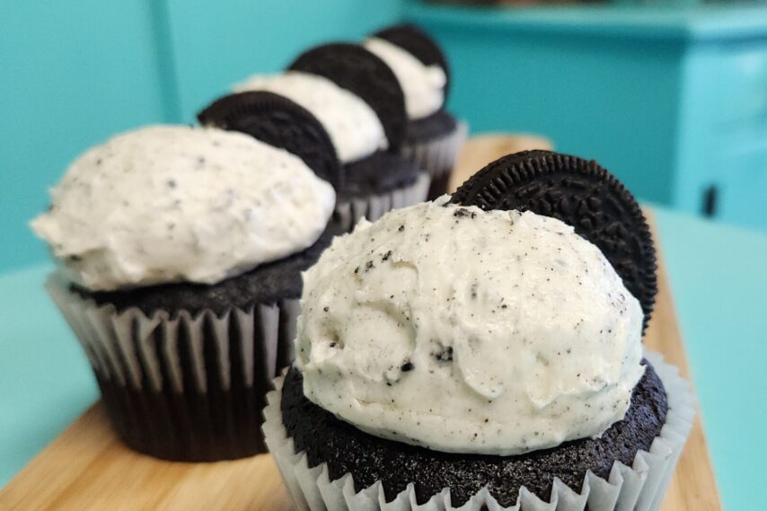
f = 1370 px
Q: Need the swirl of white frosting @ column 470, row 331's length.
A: 0.058 meters
